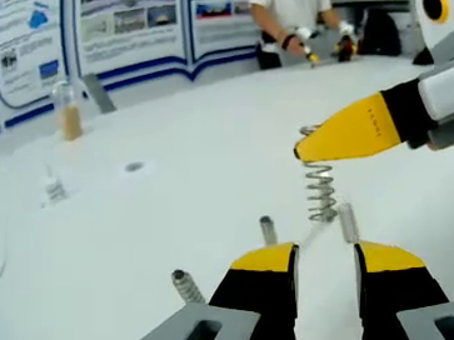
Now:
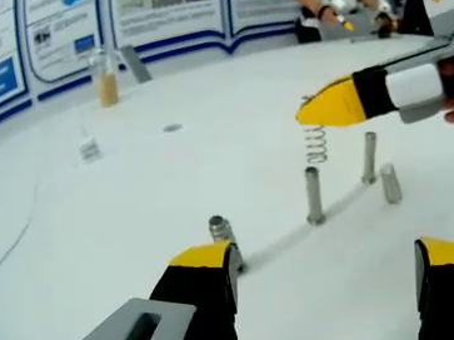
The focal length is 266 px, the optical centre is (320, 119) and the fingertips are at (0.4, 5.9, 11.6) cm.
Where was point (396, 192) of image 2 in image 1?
[354, 233]
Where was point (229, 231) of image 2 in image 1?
[192, 284]
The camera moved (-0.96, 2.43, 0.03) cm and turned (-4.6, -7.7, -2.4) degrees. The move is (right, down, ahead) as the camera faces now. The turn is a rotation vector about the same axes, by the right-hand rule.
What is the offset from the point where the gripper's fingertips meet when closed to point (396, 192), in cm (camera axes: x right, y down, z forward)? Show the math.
In image 1: (354, 233)
Lens distortion: too large to triangulate
Depth ≈ 25.3 cm
Right of the camera ≈ 7.7 cm
Down from the camera ≈ 7.4 cm
From the fingertips = (right, down, depth) - fingertips = (7.7, 7.4, 25.3) - (0.4, 5.9, 11.6) = (7.3, 1.5, 13.7) cm
Is that point where the fingertips would close? no
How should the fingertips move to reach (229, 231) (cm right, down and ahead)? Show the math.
In image 1: (192, 284)
Lens distortion: too large to triangulate
Depth ≈ 16.5 cm
Right of the camera ≈ -6.3 cm
Down from the camera ≈ 7.8 cm
From the fingertips = (right, down, depth) - fingertips = (-6.3, 7.8, 16.5) - (0.4, 5.9, 11.6) = (-6.7, 1.9, 4.9) cm
Is that point where the fingertips would close? no
